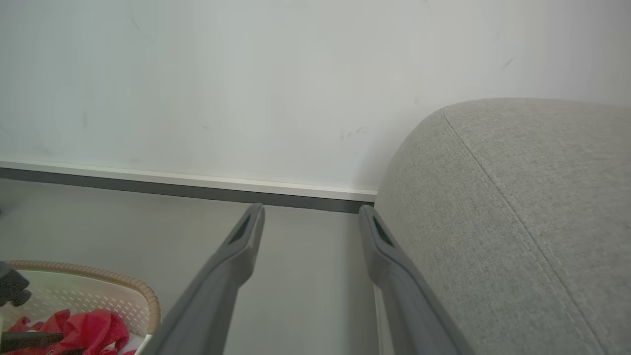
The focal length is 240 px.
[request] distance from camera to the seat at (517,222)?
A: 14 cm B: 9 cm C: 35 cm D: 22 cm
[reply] A
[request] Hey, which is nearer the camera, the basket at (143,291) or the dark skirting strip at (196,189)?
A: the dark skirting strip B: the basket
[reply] B
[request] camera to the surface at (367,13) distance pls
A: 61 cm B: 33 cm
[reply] B
